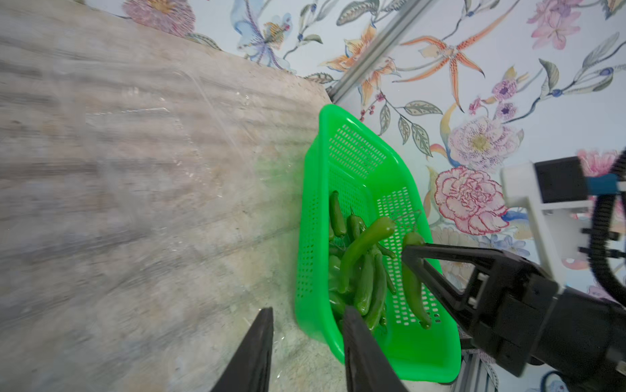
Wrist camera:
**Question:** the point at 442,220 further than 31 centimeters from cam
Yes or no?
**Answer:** yes

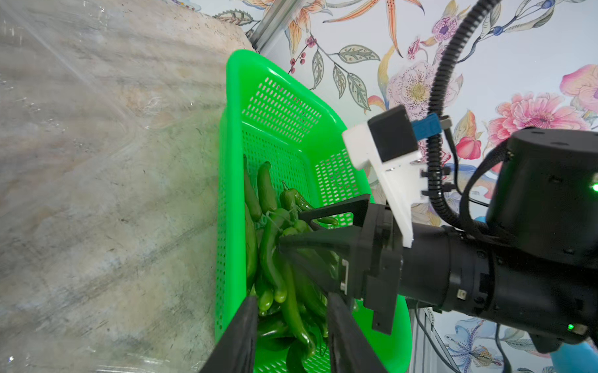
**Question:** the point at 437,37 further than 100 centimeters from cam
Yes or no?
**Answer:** no

